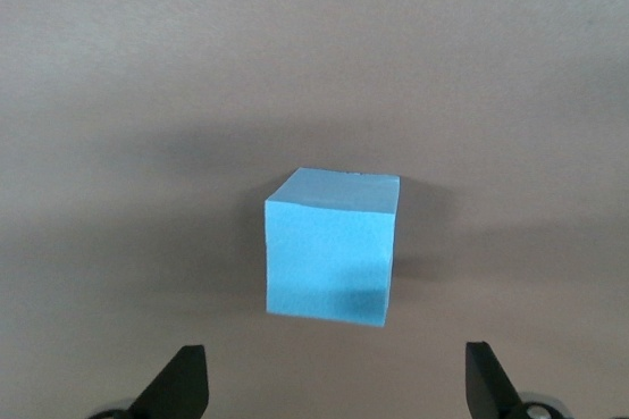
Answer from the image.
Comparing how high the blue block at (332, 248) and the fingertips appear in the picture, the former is higher.
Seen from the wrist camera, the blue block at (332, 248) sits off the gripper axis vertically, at 3 cm up.
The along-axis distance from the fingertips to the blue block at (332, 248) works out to 4 cm.
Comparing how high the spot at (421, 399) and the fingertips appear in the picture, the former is lower.
